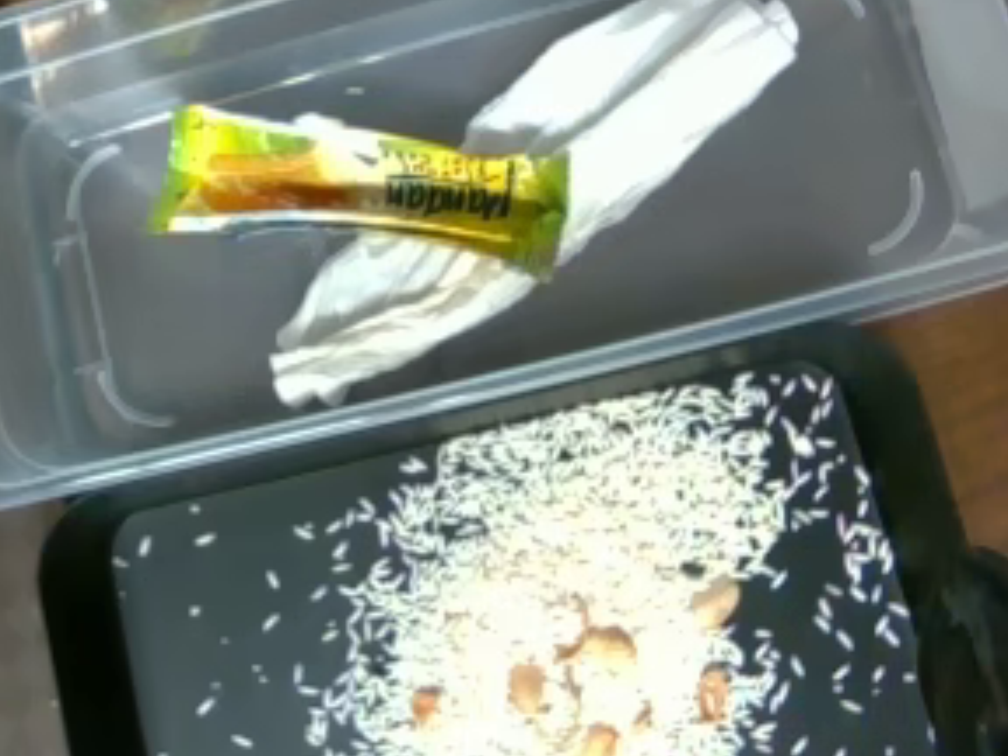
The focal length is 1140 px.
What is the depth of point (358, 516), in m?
0.375
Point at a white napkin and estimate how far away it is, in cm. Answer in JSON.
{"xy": [642, 85], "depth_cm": 36.4}
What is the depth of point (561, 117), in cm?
36.5
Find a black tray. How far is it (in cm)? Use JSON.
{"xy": [152, 656], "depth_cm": 37.7}
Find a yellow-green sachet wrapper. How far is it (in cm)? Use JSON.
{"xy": [323, 173], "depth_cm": 36.7}
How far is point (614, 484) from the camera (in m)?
0.365
